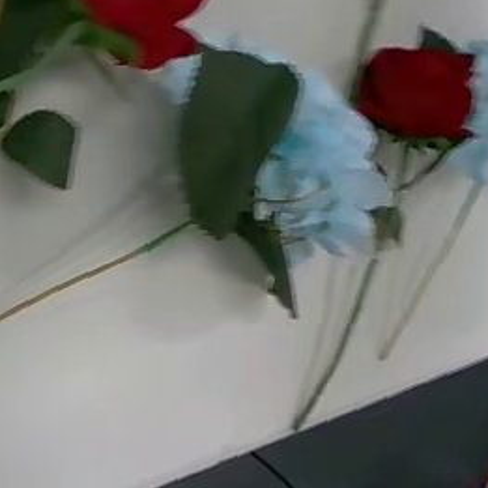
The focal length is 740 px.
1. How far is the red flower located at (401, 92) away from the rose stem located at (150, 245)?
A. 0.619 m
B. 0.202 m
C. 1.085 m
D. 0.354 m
B
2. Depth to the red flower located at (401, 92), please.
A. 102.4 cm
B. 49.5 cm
B
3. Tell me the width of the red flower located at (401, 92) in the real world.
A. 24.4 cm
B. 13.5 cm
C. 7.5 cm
C
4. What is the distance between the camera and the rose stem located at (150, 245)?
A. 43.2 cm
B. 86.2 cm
A
